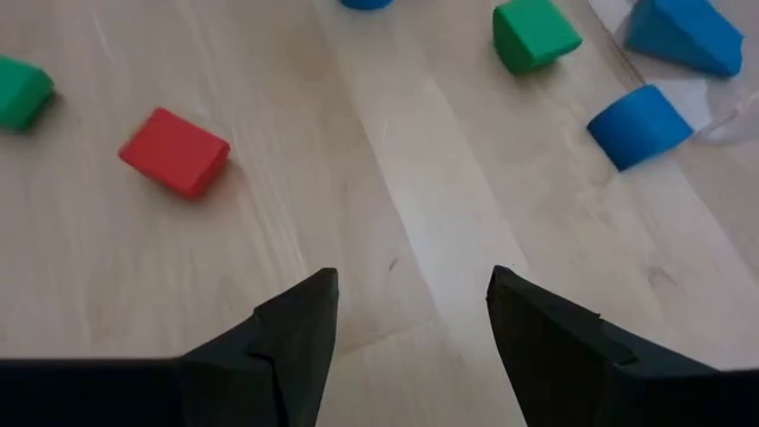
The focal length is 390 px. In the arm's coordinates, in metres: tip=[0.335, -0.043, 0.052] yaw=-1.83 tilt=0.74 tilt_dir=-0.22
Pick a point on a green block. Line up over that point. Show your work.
Green block: pixel (25, 81)
Spot straight below the gripper: (412, 311)
Error right in the image ≈ -0.178 m
Error up in the image ≈ 0.102 m
Image right, in the arm's axes = (cos(yaw), sin(yaw)) = (cos(-1.83), sin(-1.83)) = (-0.256, -0.967)
Image up, in the arm's axes = (-sin(yaw), cos(yaw)) = (0.967, -0.256)
Move = error right × image right + error up × image up = -0.178 × (-0.256, -0.967) + 0.102 × (0.967, -0.256) = (0.144, 0.146) m
New position = tip + move = (0.335, -0.043) + (0.144, 0.146) = (0.479, 0.103) m
Length of the move = √(0.144² + 0.146²) = 0.205 m
Lined up before the move (within 0.02 m)? 0.205 ≥ 0.02, so no
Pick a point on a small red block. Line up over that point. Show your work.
Small red block: pixel (172, 150)
Spot straight below the gripper: (412, 311)
Error right in the image ≈ -0.103 m
Error up in the image ≈ 0.066 m
Image right, in the arm's axes = (cos(yaw), sin(yaw)) = (cos(-1.83), sin(-1.83)) = (-0.256, -0.967)
Image up, in the arm's axes = (-sin(yaw), cos(yaw)) = (0.967, -0.256)
Move = error right × image right + error up × image up = -0.103 × (-0.256, -0.967) + 0.066 × (0.967, -0.256) = (0.090, 0.083) m
New position = tip + move = (0.335, -0.043) + (0.090, 0.083) = (0.425, 0.040) m
Length of the move = √(0.090² + 0.083²) = 0.122 m
Lined up before the move (within 0.02 m)? 0.122 ≥ 0.02, so no
